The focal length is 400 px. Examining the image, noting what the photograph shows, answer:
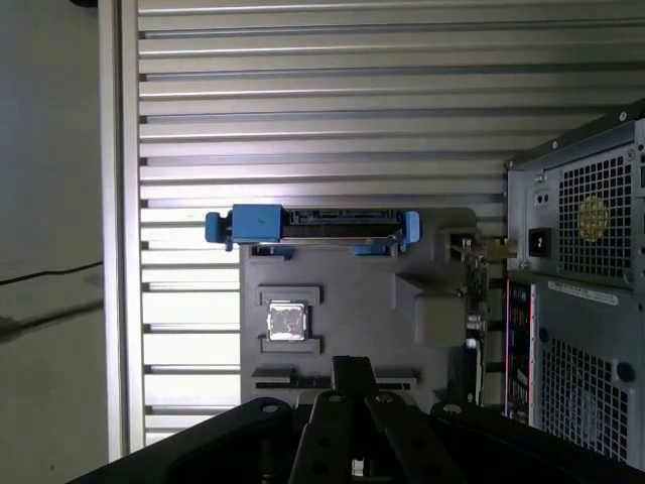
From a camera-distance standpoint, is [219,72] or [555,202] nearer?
[555,202]

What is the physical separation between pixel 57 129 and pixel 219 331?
3.857 feet

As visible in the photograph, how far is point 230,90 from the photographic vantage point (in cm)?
37.2

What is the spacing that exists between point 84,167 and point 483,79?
1214mm

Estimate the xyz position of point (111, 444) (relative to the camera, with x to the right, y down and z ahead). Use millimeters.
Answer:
(-204, 191, 381)

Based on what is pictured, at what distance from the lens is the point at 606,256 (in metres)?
0.249

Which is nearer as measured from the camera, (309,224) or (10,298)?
(309,224)

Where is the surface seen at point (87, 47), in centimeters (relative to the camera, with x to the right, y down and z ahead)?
(-72.0, -60.6, 120.3)

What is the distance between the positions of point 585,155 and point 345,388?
0.247 meters

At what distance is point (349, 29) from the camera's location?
36.7cm

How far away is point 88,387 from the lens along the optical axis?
1.203m

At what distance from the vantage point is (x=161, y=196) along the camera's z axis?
1.231 feet

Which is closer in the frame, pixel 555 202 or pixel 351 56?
pixel 555 202

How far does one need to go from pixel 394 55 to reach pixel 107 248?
32.4 cm

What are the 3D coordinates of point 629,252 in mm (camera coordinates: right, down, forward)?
(181, 4, 232)

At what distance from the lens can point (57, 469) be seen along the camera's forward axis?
4.010ft

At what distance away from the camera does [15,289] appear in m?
1.210

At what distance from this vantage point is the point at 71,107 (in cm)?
120.2

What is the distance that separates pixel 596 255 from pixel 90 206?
4.275 feet

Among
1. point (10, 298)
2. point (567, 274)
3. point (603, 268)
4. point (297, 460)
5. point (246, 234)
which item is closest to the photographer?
point (297, 460)

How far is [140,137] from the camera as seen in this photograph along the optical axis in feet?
1.233

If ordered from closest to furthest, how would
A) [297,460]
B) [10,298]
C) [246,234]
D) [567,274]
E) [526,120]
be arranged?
[297,460]
[246,234]
[567,274]
[526,120]
[10,298]

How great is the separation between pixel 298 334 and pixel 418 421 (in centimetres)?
26.2
